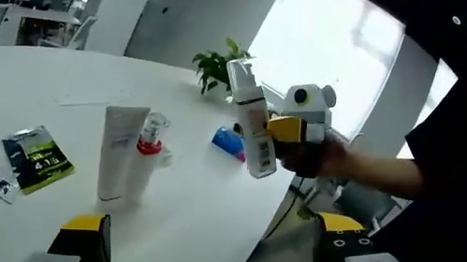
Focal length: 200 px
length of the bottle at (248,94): 12.1 cm
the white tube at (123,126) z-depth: 21.3 cm
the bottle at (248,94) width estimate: 2.9 cm
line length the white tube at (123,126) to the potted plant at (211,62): 92.7 cm
